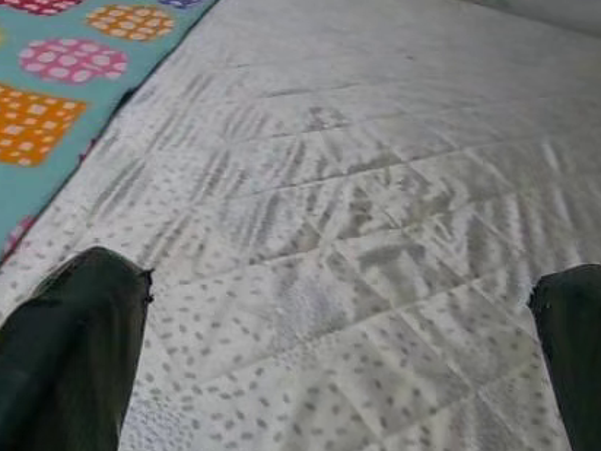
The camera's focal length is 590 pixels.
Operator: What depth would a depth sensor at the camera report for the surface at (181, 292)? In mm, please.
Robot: About 477 mm
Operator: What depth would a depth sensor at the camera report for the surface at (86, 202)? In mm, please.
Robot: About 542 mm
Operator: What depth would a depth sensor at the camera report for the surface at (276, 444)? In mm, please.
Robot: About 386 mm
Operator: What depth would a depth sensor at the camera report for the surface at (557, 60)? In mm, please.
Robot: About 1134 mm
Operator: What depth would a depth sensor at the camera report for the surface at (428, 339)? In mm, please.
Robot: About 488 mm
